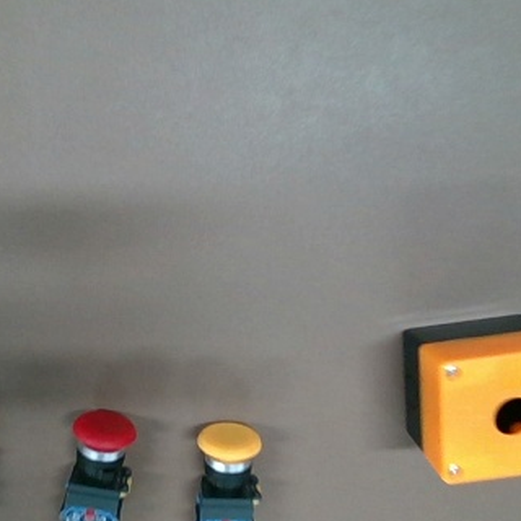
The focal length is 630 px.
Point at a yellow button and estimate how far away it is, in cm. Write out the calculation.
Position in the image: (228, 442)
Edges: (197, 442), (261, 442)
Span in pixels = 261 − 197 = 64 px
True span ≈ 3.8 cm
Depth = focal length × true span / span in pixels = 630 × 3.8 / 64 = 37.4 cm
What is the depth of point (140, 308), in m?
0.376
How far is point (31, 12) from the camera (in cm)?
33.0
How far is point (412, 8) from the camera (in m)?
0.330
